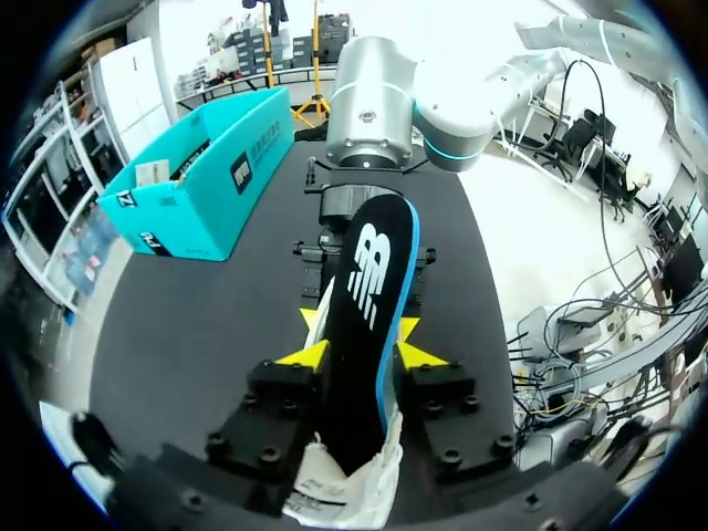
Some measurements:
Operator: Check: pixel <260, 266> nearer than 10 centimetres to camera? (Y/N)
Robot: N
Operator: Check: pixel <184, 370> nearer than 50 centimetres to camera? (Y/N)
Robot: Y
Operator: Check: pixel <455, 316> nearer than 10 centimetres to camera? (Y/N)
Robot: N
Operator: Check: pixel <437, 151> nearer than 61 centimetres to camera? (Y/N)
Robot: Y
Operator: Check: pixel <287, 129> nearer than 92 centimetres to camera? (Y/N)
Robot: Y
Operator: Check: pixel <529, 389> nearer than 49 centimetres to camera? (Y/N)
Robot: N
